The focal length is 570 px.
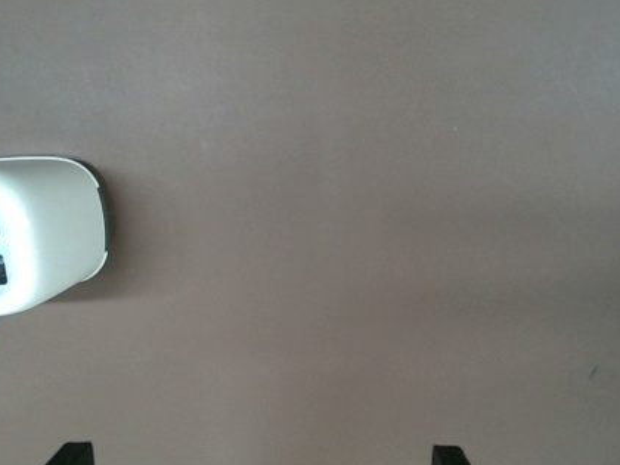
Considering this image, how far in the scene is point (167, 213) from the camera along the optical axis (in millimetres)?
619

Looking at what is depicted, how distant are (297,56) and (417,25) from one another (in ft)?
0.404

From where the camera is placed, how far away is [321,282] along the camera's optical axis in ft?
2.059

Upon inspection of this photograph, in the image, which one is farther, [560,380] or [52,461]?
[560,380]

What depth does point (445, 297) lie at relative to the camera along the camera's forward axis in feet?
2.056

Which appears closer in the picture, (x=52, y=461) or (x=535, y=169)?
(x=52, y=461)

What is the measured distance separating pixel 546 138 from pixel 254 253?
328 millimetres

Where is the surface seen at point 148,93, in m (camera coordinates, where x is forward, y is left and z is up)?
(0.599, 0.168, 0.144)

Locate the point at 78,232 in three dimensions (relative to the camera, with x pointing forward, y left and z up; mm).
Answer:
(544, 222, 0)

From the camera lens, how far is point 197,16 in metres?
0.586

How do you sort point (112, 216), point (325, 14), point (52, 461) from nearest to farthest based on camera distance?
point (52, 461)
point (325, 14)
point (112, 216)

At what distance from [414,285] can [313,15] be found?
29.9cm

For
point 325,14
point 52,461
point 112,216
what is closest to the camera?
point 52,461

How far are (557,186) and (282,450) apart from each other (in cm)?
42.5

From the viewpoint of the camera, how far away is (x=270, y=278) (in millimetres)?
628

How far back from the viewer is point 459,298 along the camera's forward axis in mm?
627

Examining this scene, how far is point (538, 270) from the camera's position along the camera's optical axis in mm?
620

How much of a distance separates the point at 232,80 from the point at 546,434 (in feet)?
1.732

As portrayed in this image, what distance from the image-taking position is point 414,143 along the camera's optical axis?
0.602 meters

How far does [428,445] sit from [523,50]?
441mm

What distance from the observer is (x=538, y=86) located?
590 mm

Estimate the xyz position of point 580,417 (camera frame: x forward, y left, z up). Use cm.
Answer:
(64.5, -30.9, -21.1)

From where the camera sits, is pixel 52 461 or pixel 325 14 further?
pixel 325 14
